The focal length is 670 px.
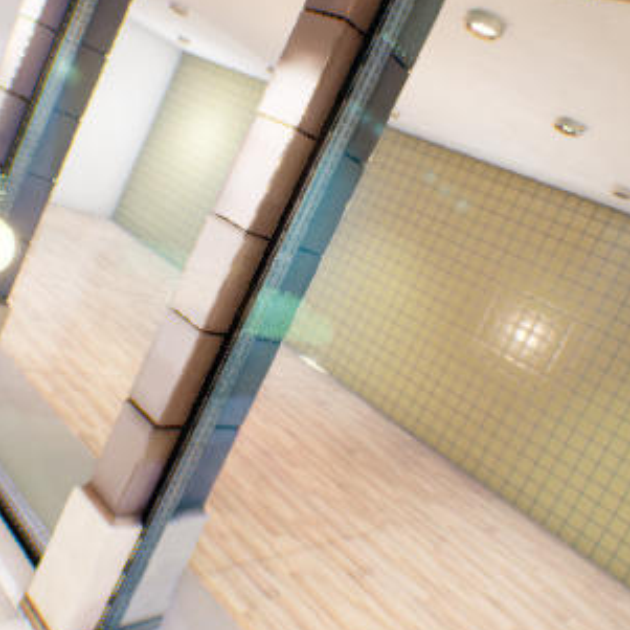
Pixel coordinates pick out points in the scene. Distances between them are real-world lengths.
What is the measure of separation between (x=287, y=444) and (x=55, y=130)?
449 centimetres

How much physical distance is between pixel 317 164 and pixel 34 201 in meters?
3.21

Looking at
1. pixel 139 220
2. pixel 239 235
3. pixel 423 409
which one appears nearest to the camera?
pixel 239 235

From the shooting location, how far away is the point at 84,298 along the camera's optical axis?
9.76 m

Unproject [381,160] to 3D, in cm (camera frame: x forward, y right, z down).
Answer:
(1180, 117, -278)

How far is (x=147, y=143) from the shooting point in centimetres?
1570

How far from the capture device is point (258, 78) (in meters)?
13.5

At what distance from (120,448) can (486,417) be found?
7.48 meters

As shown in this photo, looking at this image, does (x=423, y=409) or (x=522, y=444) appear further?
(x=423, y=409)

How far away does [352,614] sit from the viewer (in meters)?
5.48

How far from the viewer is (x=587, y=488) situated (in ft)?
30.5

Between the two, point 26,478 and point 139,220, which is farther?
point 139,220

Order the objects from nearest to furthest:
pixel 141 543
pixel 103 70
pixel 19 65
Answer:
pixel 141 543 → pixel 19 65 → pixel 103 70

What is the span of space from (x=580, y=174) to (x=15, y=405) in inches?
265

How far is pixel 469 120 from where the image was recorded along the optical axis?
791 centimetres

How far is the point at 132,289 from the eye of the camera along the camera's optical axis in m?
11.4

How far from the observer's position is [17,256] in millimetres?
5666

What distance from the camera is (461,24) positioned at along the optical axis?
175 inches

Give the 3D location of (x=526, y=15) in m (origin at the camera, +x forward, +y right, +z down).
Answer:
(4.04, 1.29, -1.85)

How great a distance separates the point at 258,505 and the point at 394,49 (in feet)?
14.5

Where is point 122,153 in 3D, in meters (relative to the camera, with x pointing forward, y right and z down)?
(15.67, -4.62, -3.88)

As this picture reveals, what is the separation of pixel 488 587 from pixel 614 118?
473cm

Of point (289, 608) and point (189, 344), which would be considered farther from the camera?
point (289, 608)
